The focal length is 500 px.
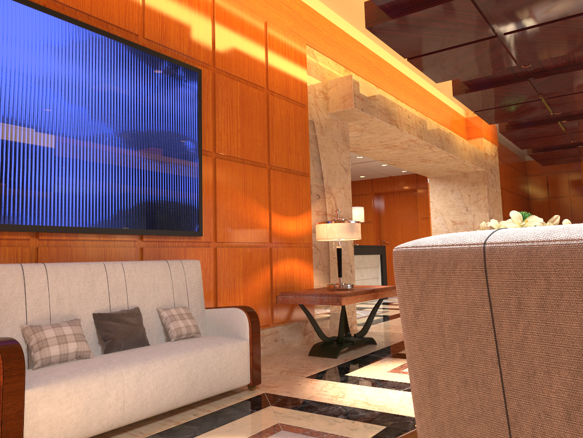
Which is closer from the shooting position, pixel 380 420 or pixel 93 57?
pixel 380 420

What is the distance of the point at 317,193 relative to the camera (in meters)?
5.99

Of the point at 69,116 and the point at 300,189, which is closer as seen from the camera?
the point at 69,116

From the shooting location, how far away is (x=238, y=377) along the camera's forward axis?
135 inches

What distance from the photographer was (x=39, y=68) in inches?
126

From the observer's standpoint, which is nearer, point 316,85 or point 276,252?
point 276,252

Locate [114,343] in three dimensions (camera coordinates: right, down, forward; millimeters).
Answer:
(-1053, 858, 2995)

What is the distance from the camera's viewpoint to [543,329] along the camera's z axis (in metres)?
0.70

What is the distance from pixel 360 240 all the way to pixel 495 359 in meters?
13.7

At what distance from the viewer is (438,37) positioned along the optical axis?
18.2ft

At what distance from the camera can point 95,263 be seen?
320 centimetres

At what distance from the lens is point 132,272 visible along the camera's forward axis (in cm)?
338

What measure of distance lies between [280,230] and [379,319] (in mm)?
2962

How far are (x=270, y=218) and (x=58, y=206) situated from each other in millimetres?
2306

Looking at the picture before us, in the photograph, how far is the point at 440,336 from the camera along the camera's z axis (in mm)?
838

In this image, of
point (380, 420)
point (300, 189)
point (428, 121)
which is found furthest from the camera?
point (428, 121)

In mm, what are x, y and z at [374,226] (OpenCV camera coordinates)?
(2329, 778, 14085)

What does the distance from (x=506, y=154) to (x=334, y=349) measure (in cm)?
1189

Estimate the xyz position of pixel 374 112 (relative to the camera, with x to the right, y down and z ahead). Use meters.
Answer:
(1.10, -1.14, 6.67)

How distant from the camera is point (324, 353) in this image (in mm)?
4747

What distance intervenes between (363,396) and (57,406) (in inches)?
74.9

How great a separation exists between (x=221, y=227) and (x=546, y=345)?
394cm

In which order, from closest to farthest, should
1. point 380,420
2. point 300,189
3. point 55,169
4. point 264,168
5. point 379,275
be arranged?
1. point 380,420
2. point 55,169
3. point 264,168
4. point 300,189
5. point 379,275
